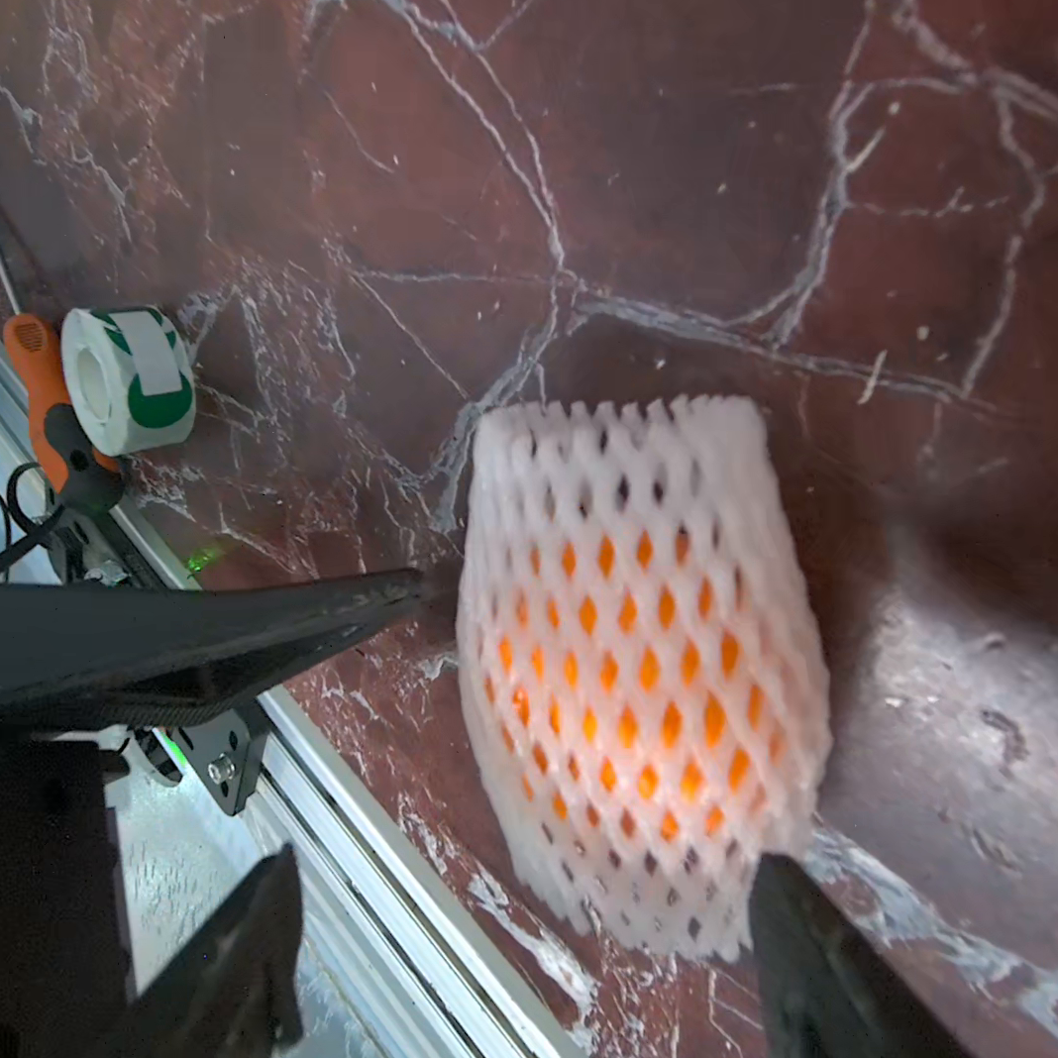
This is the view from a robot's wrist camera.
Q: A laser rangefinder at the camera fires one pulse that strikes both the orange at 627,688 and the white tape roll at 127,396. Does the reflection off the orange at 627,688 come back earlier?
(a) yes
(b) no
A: a
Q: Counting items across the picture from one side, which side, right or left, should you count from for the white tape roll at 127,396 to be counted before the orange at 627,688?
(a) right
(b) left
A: b
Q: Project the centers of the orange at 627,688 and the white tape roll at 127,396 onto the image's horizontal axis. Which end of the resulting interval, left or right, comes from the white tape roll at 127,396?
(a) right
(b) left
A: b
